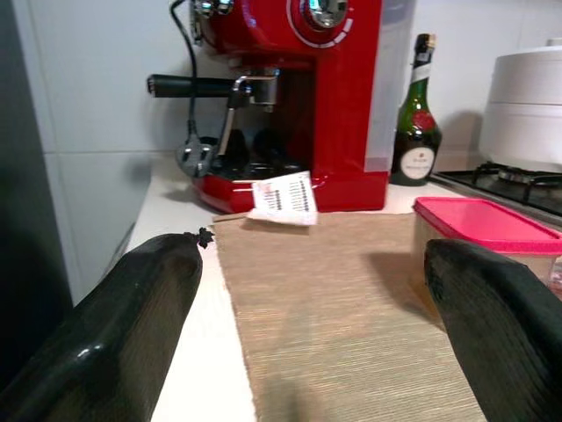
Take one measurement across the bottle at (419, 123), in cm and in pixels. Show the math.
Actual size ≈ 23.4 cm
Opposite edges: (412, 185), (431, 34)
Size in pixels = √((431 - 412)² + (185 - 34)²) = 152 px
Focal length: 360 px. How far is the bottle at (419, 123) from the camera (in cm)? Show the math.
Depth = focal length × actual size / size in pixels = 360 × 23.4 / 152 = 55.4 cm
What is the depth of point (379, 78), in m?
0.406
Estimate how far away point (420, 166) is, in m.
0.579
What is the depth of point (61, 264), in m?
0.540
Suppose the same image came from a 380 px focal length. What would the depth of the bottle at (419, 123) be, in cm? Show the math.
Depth = focal length × actual size / size in pixels = 380 × 23.4 / 152 = 58.5 cm
